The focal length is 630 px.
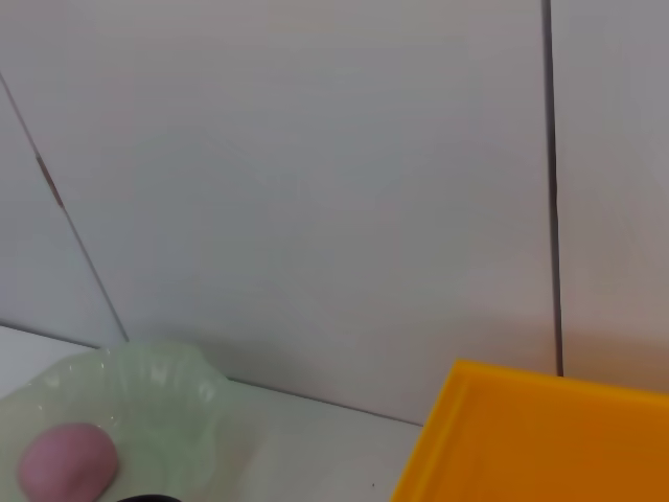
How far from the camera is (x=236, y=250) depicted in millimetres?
469

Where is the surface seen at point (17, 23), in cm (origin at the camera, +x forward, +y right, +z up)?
(44.2, -22.5, 15.9)

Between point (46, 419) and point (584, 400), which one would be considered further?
point (46, 419)

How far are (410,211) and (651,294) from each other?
138mm

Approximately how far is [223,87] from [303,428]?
0.869ft

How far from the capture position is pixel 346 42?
336 mm

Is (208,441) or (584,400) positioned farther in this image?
(208,441)

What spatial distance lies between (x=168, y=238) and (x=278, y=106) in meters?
0.17

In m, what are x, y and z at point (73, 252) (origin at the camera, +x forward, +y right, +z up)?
(0.573, -0.240, 0.000)

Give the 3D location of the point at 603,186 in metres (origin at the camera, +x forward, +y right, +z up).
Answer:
(0.318, 0.131, 0.033)

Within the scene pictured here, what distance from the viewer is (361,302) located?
0.44 meters

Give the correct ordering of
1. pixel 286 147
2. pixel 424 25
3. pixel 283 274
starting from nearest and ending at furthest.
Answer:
pixel 424 25, pixel 286 147, pixel 283 274

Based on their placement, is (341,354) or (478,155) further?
(341,354)

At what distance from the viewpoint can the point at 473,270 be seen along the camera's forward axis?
38.1 centimetres

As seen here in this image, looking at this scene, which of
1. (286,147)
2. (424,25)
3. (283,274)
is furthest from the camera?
(283,274)

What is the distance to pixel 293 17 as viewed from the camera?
34.2cm

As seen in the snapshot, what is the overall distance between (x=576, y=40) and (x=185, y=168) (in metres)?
0.27

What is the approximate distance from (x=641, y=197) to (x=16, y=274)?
0.59 metres

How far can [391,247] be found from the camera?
40.0 centimetres

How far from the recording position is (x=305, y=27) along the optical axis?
1.122ft

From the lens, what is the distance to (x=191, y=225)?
0.48 m

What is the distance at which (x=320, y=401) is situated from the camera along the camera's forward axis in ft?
1.72

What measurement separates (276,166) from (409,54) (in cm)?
12.1
